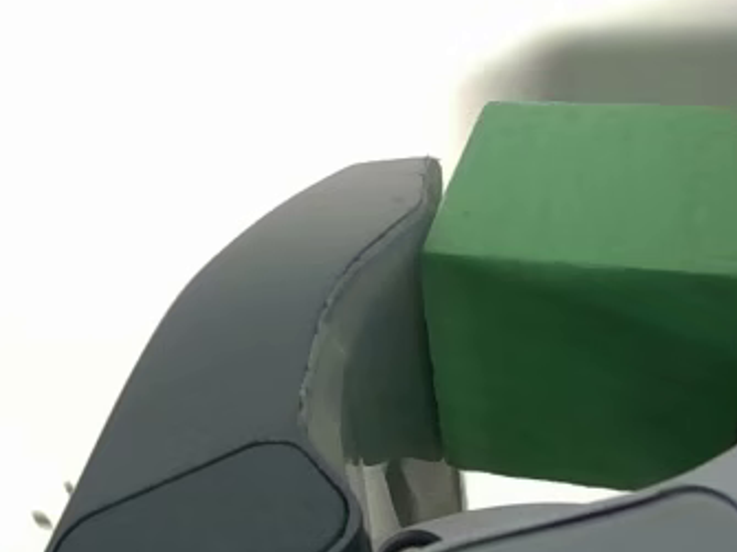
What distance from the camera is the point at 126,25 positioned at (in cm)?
19.5

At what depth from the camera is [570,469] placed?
117 millimetres

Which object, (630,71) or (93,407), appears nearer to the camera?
(630,71)

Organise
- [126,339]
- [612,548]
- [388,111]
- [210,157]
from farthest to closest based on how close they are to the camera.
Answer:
[126,339] > [210,157] > [388,111] > [612,548]

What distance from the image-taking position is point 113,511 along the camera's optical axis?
0.074 metres

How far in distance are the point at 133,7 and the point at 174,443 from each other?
0.459ft

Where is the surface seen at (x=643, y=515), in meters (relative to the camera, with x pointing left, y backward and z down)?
(-0.020, -0.061, 0.017)

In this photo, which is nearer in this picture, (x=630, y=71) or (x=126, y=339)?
(x=630, y=71)

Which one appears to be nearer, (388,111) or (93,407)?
(388,111)

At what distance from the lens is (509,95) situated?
0.177m

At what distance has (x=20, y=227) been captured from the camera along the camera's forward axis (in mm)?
247

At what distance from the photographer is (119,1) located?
7.57 inches

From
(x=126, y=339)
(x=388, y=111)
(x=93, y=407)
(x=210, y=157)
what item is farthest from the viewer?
(x=93, y=407)

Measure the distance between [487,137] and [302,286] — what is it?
0.131ft

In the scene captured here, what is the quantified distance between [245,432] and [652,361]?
1.99 inches

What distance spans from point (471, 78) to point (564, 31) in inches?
0.86

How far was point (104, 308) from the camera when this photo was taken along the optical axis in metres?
0.258

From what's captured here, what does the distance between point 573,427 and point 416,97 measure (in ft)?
0.309

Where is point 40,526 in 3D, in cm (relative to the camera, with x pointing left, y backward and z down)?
(12.7, -34.9, 9.8)

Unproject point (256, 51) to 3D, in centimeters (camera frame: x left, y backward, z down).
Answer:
(2.4, -18.9, -4.9)

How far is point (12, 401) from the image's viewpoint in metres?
0.302

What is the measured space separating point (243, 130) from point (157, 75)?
23 mm

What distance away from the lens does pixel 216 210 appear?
22.1cm
